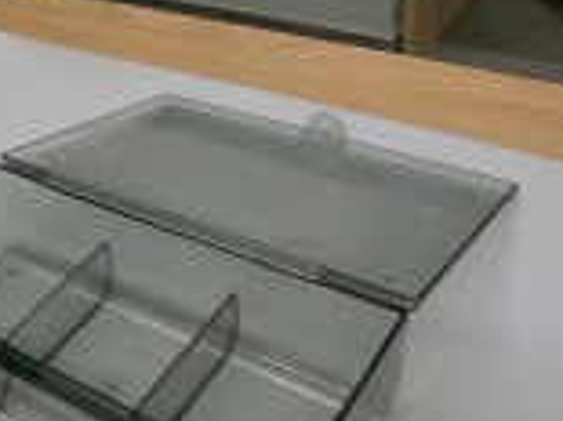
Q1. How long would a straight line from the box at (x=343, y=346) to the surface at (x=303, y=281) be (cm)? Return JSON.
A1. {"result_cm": 2.8}

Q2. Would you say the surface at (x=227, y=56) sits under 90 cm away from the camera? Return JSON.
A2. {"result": true}

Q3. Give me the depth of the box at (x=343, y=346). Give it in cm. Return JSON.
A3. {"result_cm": 26.5}

